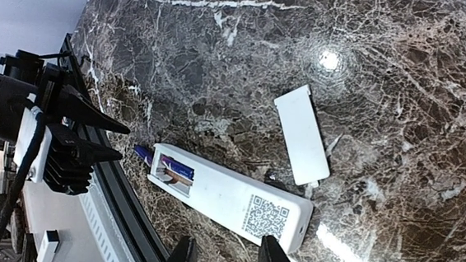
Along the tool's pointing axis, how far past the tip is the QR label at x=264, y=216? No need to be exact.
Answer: 5 cm
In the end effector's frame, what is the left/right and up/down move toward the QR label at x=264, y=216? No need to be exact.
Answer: Right by 2 cm, down by 4 cm
